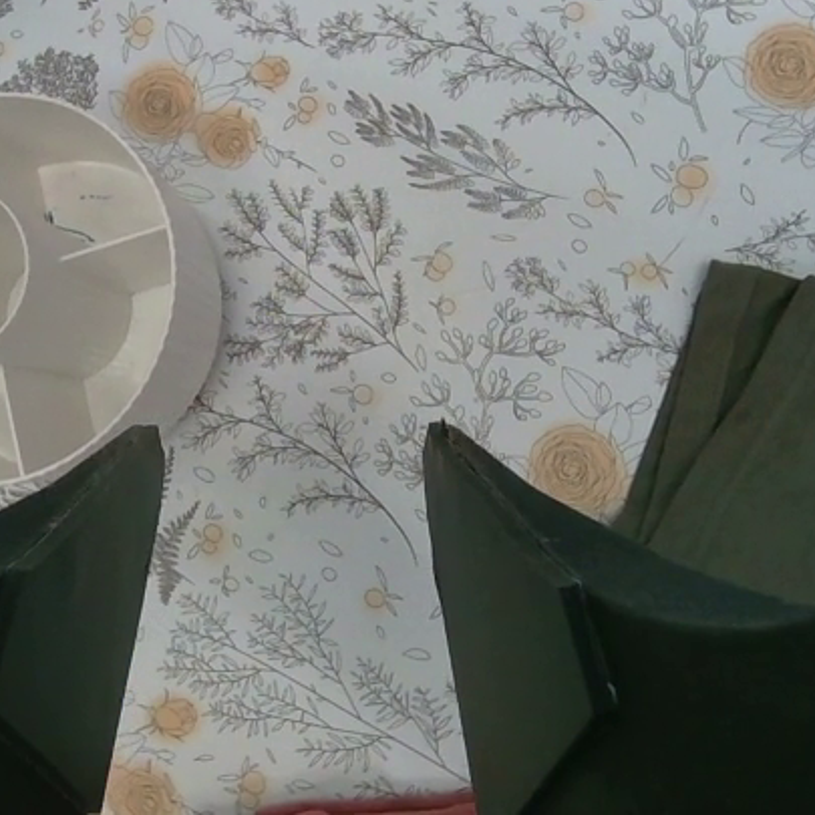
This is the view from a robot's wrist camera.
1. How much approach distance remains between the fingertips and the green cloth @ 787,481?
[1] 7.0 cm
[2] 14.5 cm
[1] 7.0 cm
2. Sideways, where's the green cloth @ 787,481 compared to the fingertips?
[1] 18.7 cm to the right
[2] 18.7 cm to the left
[1] 18.7 cm to the right
